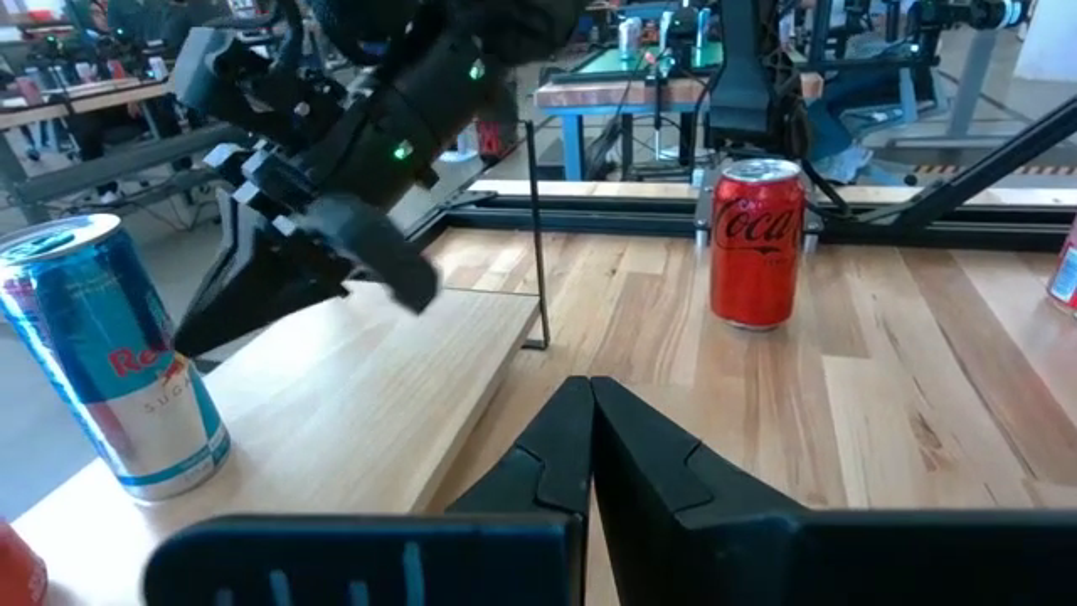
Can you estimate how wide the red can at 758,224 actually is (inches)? 2.4 inches
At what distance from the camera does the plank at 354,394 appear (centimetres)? 33.7 centimetres
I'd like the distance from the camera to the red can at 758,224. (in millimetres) 387 millimetres
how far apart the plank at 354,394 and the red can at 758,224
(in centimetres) 29.7 centimetres
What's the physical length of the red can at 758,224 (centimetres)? 12.8 centimetres
